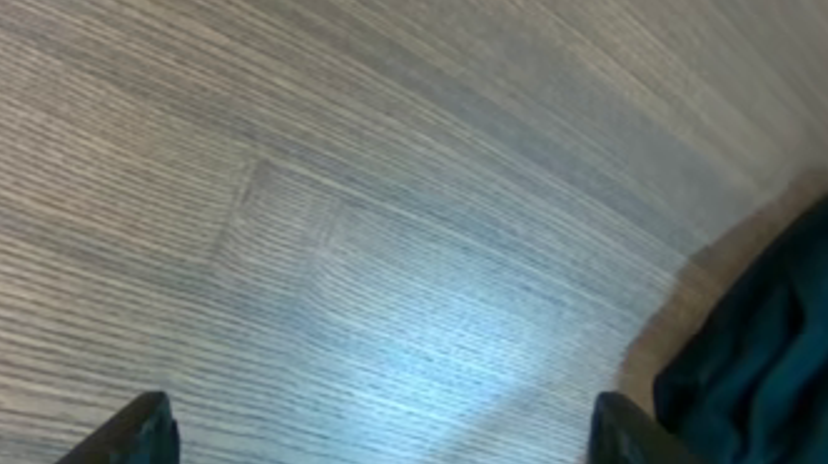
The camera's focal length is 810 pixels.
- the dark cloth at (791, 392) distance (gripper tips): 0.416 metres
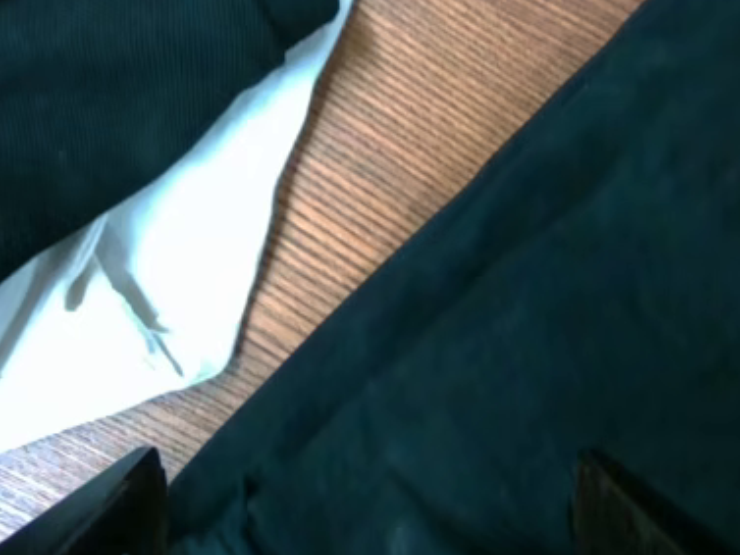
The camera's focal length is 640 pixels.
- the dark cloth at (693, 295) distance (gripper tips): 0.098 metres
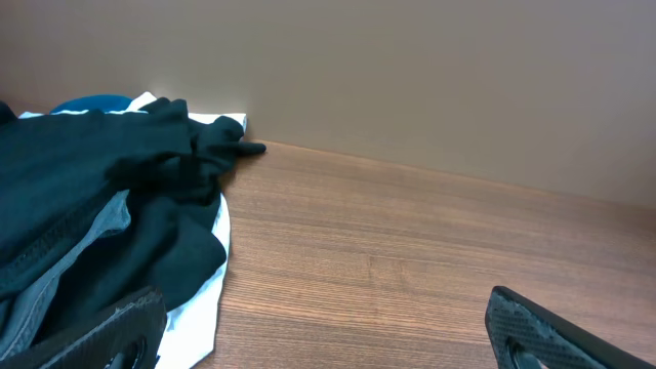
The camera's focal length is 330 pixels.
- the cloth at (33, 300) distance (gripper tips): 0.222 metres
